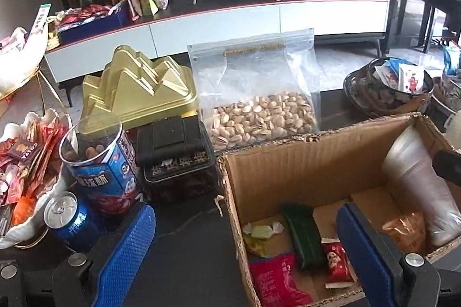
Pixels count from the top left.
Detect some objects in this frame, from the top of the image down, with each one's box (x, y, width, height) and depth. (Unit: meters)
clear bag of pistachios: [188, 29, 132, 121]; 0.445 m
gold mountain-shaped box: [82, 45, 116, 85]; 0.385 m
blue soda can: [60, 113, 82, 105]; 0.360 m
black plastic container: [135, 116, 84, 87]; 0.361 m
blue soda can: [44, 192, 61, 60]; 0.250 m
dark green snack packet: [280, 203, 47, 68]; 0.310 m
yellow snack bag: [243, 234, 24, 24]; 0.306 m

